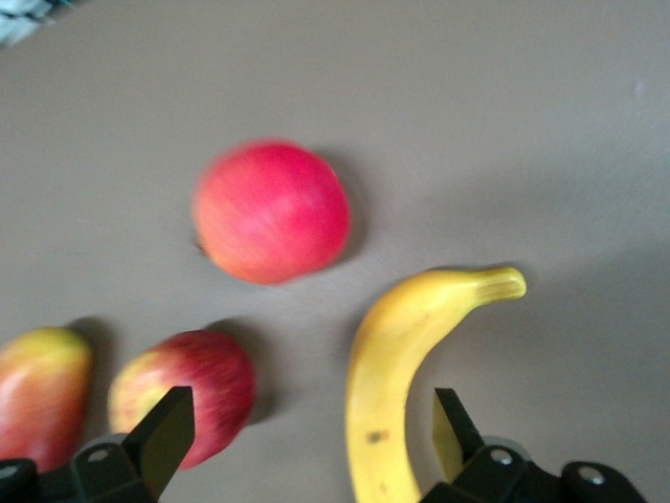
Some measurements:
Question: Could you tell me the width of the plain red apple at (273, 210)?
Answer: A grasp on the plain red apple at (273, 210) requires a jaw opening of about 71 millimetres.

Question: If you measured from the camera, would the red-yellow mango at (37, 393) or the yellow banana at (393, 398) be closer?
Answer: Depth-wise, of the red-yellow mango at (37, 393) and the yellow banana at (393, 398), the nearer is the yellow banana.

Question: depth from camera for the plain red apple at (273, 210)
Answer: The z-distance from the camera to the plain red apple at (273, 210) is 176 millimetres.

